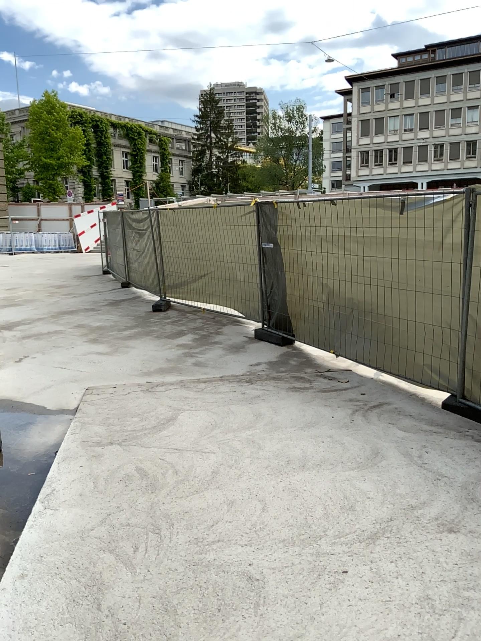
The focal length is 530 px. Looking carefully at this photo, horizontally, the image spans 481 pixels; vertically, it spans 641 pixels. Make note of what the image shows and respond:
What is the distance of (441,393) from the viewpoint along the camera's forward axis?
197 inches

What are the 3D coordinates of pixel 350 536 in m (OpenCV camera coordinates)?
(0.55, 1.09, 2.67)

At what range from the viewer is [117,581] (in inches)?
92.1

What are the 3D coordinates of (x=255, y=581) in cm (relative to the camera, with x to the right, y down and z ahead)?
(6, 114, 232)

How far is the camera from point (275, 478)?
3.35 m

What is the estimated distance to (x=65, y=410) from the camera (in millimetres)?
4812

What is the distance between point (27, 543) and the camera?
8.73 feet

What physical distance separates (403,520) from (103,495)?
1717mm

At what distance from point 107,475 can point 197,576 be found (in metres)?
1.29

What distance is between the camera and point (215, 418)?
14.9 feet

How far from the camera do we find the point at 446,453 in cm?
367

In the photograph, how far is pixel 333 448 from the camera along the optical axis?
382 centimetres

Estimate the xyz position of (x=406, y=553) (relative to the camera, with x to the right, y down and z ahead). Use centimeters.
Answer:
(77, 111, 251)

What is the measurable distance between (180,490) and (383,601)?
4.58 ft

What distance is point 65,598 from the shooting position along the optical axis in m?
2.23

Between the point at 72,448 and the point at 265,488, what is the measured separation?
1583 millimetres
